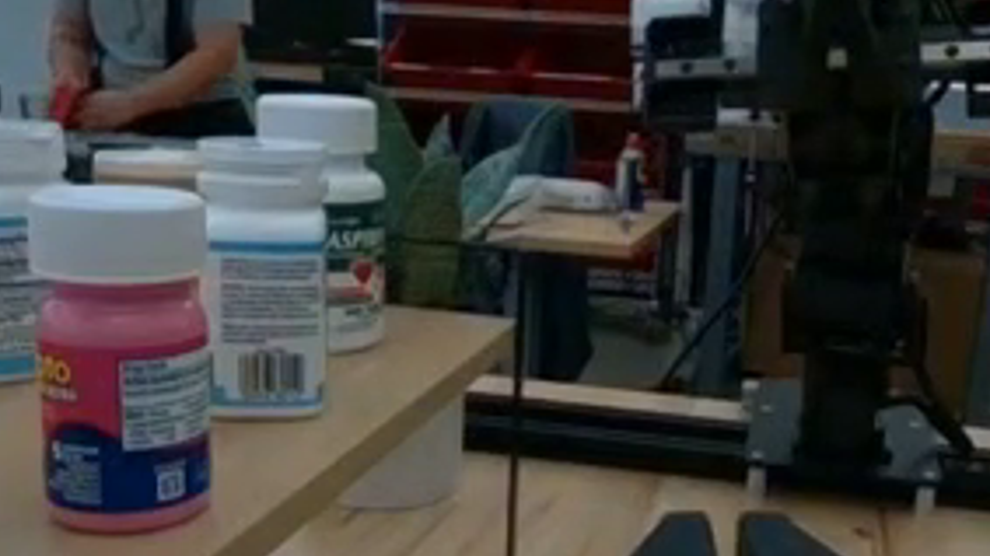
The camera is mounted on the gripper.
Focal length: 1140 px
In real life, the pink bottle is about eight centimetres long.
